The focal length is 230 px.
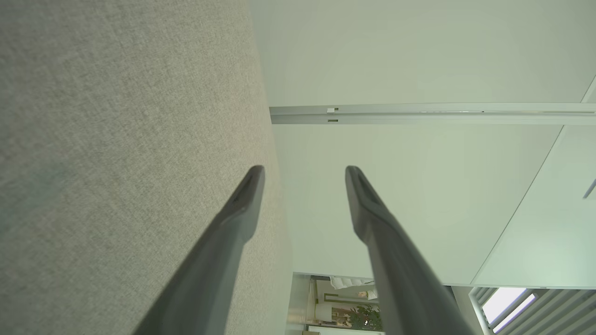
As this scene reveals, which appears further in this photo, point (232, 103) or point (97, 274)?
point (232, 103)

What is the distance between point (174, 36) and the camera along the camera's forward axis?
0.167m

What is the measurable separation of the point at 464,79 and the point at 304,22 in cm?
45.8

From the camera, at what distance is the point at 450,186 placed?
82.4 centimetres

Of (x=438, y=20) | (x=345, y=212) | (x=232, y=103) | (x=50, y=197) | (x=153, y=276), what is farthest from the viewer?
(x=345, y=212)

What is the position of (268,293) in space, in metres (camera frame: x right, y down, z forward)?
(-0.062, 0.284, 0.479)

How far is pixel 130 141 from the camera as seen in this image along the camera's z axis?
13.8 cm

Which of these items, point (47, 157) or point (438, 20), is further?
point (438, 20)

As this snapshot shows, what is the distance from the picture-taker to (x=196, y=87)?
0.652 feet

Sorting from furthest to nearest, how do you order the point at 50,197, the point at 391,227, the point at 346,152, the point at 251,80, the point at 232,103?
the point at 346,152 > the point at 251,80 > the point at 232,103 > the point at 50,197 > the point at 391,227

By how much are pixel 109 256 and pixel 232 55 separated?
0.752ft

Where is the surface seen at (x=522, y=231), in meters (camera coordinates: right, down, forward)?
(0.923, 0.292, 0.891)

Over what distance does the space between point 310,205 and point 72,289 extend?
88.7 cm

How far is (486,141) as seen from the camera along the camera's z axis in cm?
70.5

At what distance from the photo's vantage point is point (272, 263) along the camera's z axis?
19.81 inches

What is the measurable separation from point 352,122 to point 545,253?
110.3 cm

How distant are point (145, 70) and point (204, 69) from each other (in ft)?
0.231

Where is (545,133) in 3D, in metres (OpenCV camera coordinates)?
(0.759, -0.082, 0.659)

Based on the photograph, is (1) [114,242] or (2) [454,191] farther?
(2) [454,191]

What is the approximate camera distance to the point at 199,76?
0.201 meters

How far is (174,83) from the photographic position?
0.171 m

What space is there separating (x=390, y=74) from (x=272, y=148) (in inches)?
15.93

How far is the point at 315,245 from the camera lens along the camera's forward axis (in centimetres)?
112.8
